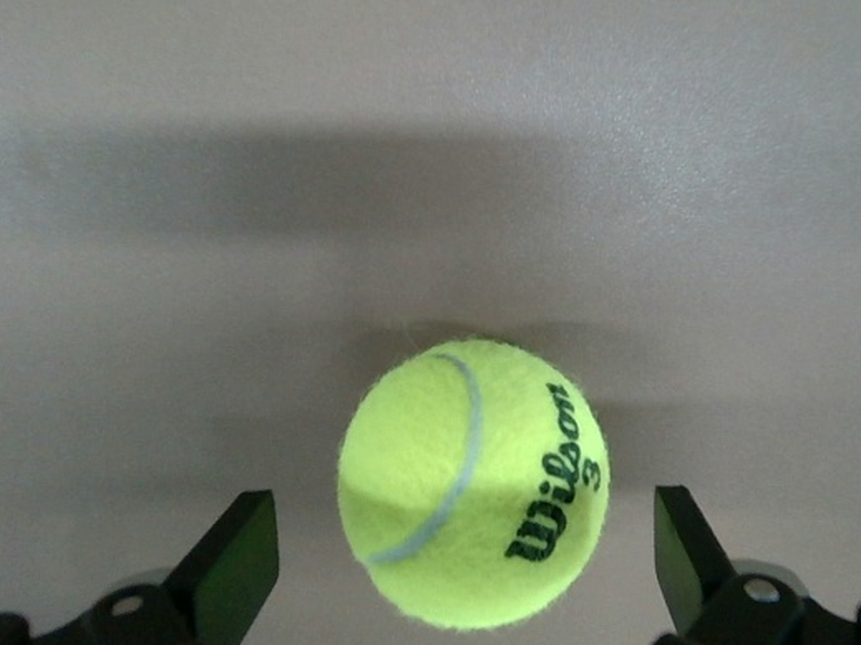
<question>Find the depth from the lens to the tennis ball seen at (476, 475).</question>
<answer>13.9 cm</answer>
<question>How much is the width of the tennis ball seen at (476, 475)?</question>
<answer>6.4 cm</answer>
